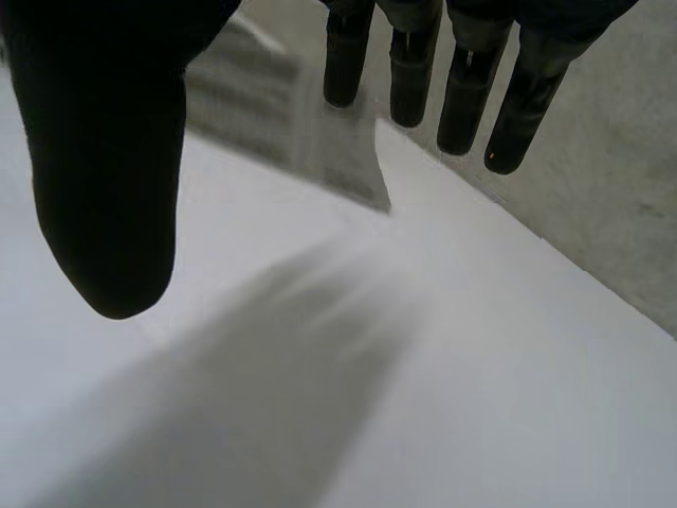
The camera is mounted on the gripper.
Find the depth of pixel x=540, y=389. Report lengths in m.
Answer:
about 0.384 m
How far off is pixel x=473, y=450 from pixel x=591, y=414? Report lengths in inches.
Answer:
about 6.1 in
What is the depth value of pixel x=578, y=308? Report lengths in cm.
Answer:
about 50.7 cm
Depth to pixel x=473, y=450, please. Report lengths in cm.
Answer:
about 31.2 cm
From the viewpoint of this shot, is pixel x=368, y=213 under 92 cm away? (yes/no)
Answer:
yes
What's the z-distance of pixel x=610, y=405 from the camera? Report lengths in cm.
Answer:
about 40.5 cm
